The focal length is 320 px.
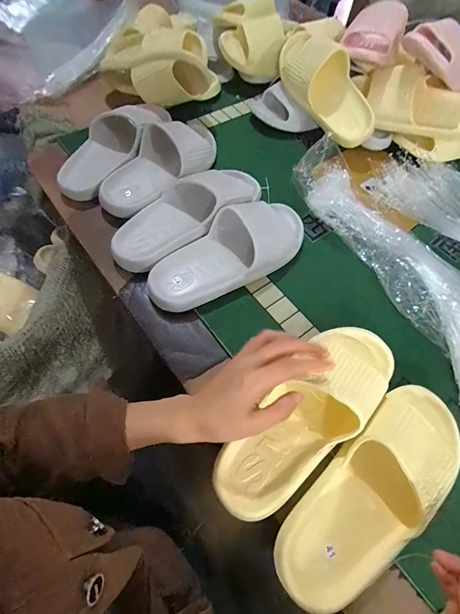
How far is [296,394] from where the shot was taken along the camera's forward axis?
0.308 meters

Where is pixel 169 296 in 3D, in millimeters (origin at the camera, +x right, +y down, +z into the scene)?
(-83, -15, 438)

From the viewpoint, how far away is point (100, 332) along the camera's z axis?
0.597m

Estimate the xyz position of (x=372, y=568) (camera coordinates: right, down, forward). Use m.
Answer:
(0.137, 0.251, 0.305)

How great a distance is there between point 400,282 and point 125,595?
1.649ft

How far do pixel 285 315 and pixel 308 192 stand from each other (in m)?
0.220

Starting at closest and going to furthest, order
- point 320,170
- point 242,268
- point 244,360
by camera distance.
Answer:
point 244,360 < point 242,268 < point 320,170

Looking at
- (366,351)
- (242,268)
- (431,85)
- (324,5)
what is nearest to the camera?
(366,351)

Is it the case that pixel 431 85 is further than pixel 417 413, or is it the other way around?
pixel 431 85

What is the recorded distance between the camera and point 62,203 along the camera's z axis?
1.818 ft

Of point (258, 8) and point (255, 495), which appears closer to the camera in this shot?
point (255, 495)

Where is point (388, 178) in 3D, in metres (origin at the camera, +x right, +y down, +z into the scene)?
(0.298, -0.242, 0.598)

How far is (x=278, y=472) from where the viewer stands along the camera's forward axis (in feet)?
1.131

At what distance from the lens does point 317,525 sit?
1.053 ft

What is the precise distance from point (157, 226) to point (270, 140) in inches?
14.31

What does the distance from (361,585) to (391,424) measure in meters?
0.150

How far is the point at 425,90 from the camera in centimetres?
59.9

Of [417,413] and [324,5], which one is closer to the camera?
[417,413]

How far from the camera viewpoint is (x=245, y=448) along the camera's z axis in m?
0.354

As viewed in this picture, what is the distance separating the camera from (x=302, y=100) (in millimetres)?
649

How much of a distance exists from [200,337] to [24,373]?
30.3cm

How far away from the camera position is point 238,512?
0.315 metres

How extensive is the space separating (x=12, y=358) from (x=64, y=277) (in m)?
0.153
